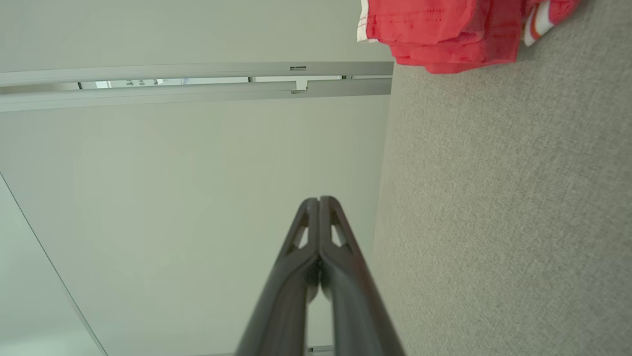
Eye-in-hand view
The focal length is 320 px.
how far away is the spot at (174, 0) from the camera in this shot
Answer in a sentence.
Answer: The depth of the spot at (174, 0) is 61.6cm.
distance camera the spot at (74, 167)
Answer in a sentence.
Answer: The spot at (74, 167) is at a depth of 74.4cm.
I'd like the distance from the camera to the spot at (17, 327). Answer in a sentence.
Answer: Relative to the camera, the spot at (17, 327) sits at a depth of 99.7cm.
How much further away from here is the spot at (488, 87) than the spot at (587, 140)? Answer in a sentence.
Answer: The spot at (488, 87) sits deeper in the scene than the spot at (587, 140), by 6.3cm.
Give an estimate of the distance between the spot at (229, 294) and the spot at (488, 87). Answer in a sentence.
Answer: Between the spot at (229, 294) and the spot at (488, 87), the distance is 98.1cm.
Along the viewing direction, how far away is the spot at (131, 296)? Answer in a sentence.
Answer: Seen from the camera, the spot at (131, 296) lies at a depth of 96.2cm.
Guess how far the spot at (229, 294) is from the lens. Answer in a sentence.
Answer: The picture puts the spot at (229, 294) at a depth of 100.3cm.
